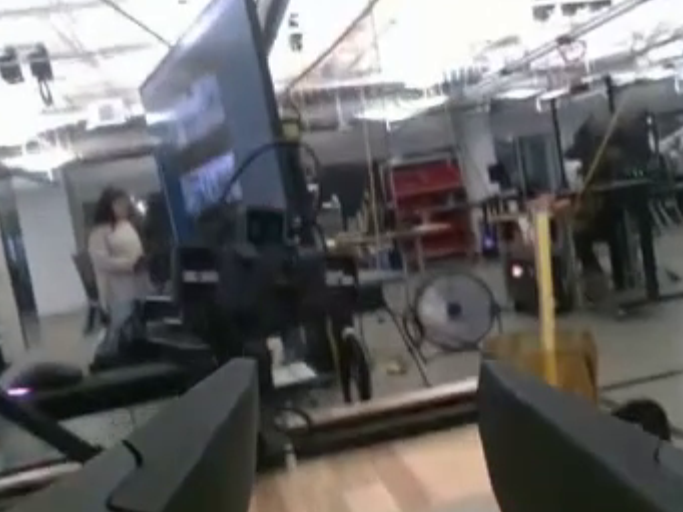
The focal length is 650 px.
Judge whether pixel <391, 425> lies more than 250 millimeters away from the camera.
Yes.

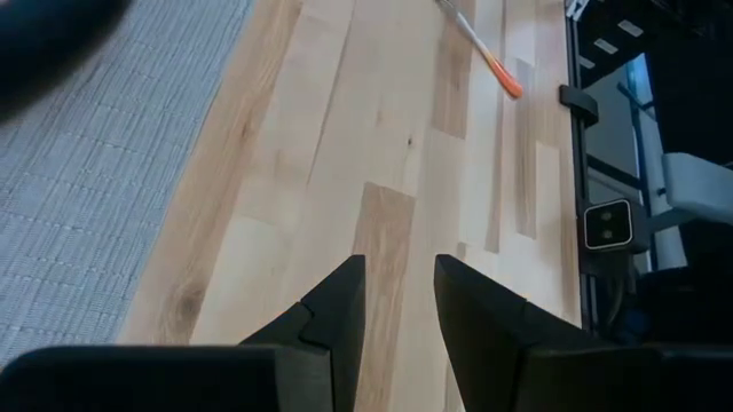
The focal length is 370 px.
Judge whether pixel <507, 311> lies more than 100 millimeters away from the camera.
No.

